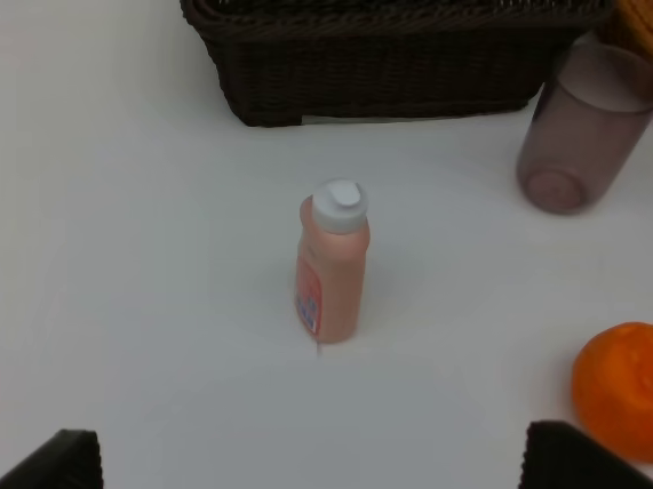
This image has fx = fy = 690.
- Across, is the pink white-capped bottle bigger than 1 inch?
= yes
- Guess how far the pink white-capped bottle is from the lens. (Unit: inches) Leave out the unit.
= 14.4
